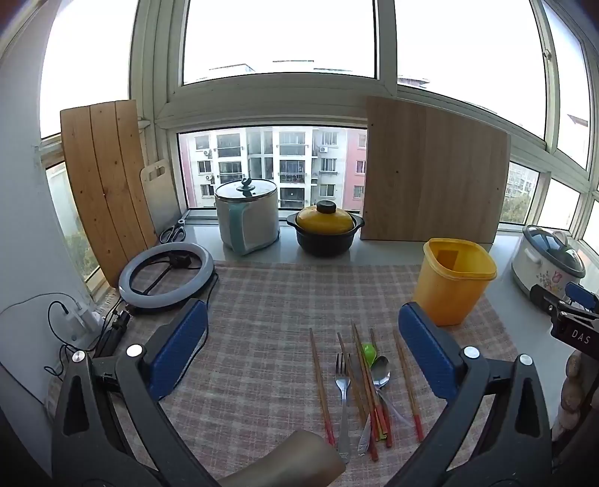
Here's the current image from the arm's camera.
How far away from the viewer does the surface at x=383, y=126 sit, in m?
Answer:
About 0.535 m.
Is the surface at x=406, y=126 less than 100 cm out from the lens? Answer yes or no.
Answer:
Yes.
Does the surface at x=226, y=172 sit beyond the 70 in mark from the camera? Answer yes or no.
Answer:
No.
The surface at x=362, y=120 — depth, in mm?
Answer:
About 568 mm.
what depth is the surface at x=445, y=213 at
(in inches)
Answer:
About 24.3 in.
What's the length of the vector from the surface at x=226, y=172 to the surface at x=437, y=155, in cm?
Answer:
About 67.1 cm.
